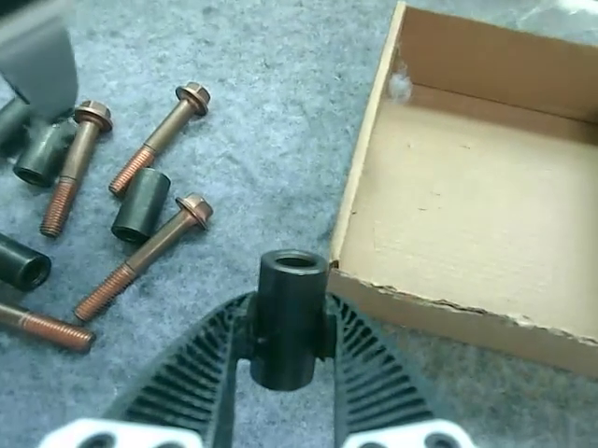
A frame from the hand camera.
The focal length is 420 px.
Work out whether the upright black sleeve located at <291, 313> or the point at <221, 284> is the more distant one. The point at <221, 284> is the more distant one.
i need the depth for the cardboard box located at <486, 225> The depth is 22 cm.
In this picture, how far from the camera is the point at <30, 78>? It's 12 cm away.
How far do you reckon the cardboard box located at <486, 225> is from the upright black sleeve located at <291, 313>? They're about 14 cm apart.
